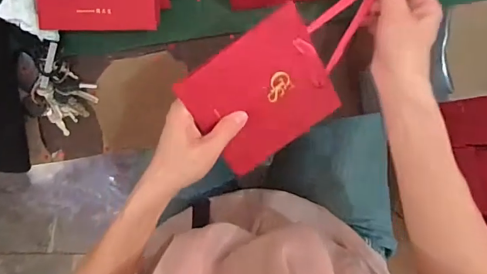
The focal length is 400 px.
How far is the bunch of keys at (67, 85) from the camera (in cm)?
50.2
